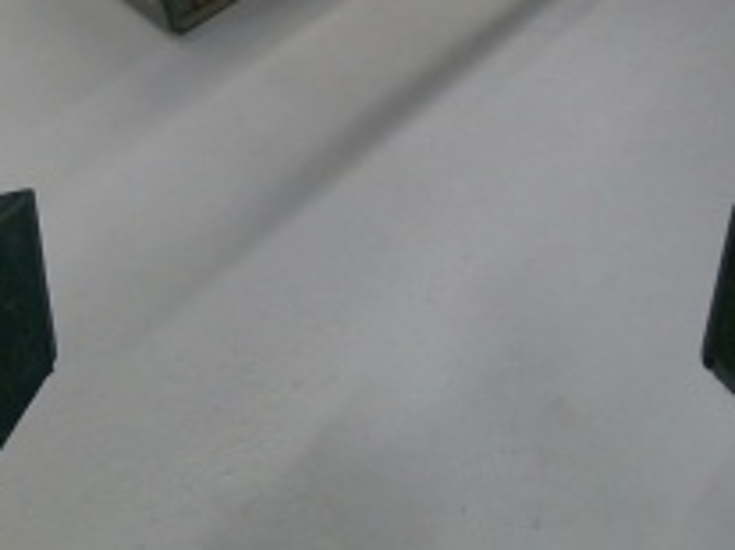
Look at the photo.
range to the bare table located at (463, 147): 18.7 centimeters
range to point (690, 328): 15.8 centimeters
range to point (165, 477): 14.4 centimeters
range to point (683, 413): 14.8 centimeters
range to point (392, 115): 19.4 centimeters
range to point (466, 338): 15.9 centimeters
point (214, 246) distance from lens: 17.4 centimeters
